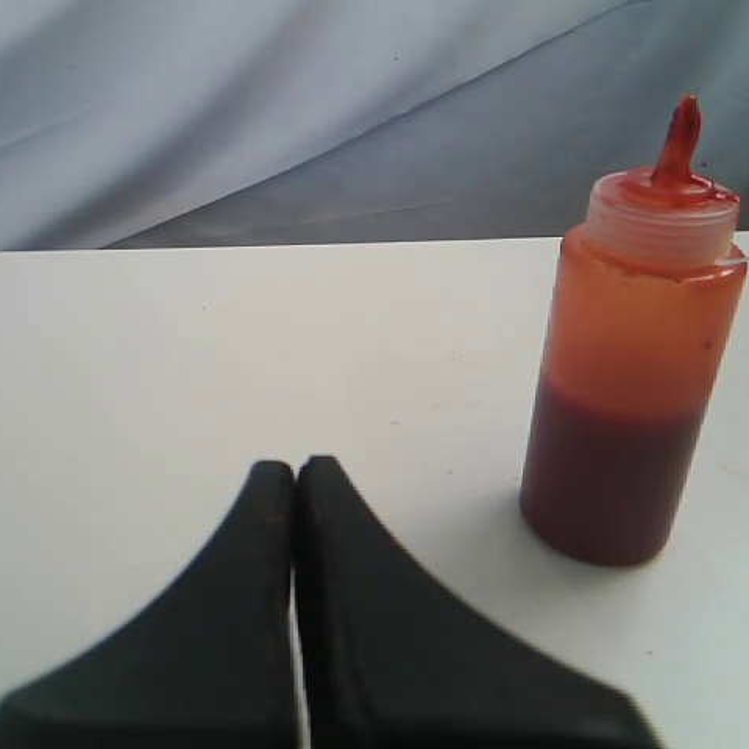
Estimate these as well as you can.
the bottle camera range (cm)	31.1
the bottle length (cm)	20.5
